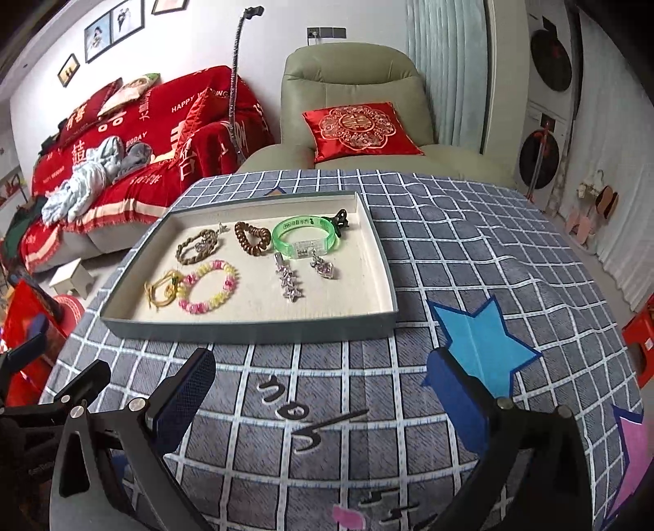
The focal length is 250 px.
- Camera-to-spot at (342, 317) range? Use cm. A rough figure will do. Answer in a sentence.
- That's 18 cm.
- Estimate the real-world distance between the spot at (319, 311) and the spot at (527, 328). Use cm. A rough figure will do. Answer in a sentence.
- My estimate is 22 cm.
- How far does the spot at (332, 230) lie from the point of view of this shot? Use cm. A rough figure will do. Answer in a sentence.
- The camera is 29 cm from the spot at (332, 230).
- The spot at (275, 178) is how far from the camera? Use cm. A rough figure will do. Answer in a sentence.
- It's about 47 cm away.
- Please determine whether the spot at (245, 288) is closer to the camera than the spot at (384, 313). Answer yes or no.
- No.
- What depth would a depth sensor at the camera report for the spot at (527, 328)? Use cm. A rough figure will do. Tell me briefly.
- Approximately 19 cm.
